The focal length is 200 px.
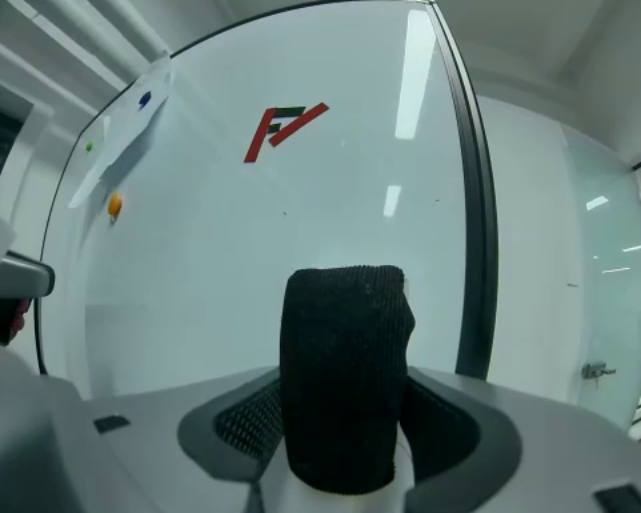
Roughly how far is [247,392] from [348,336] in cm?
5.1

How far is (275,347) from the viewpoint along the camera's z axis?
4.52 inches

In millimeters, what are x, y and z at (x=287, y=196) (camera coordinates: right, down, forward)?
(-22, -40, 132)

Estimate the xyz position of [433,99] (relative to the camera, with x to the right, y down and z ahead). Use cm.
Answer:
(8.5, -12.5, 12.0)

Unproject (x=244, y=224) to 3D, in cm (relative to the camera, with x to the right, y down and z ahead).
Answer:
(-5.3, -2.2, 13.6)

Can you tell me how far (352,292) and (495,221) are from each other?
0.321 ft

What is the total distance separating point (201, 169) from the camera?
0.160 metres

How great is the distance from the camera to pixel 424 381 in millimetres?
72

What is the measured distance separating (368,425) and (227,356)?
9.8 centimetres

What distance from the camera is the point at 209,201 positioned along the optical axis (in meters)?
0.150

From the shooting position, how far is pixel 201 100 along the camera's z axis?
19.1 cm

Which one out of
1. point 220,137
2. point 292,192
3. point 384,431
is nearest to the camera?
point 384,431

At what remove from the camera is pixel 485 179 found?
0.100m

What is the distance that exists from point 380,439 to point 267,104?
0.831 feet

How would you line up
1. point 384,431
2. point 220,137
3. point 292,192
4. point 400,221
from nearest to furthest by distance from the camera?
point 384,431, point 400,221, point 292,192, point 220,137

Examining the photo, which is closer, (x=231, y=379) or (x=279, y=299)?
(x=231, y=379)

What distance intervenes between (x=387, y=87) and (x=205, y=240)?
7.36 inches

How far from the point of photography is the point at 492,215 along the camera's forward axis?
0.095 metres

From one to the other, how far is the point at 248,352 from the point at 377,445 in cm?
9.2

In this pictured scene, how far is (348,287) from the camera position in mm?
90

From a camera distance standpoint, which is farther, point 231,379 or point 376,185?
point 376,185

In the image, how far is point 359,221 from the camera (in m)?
0.116

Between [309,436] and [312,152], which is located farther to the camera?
[312,152]
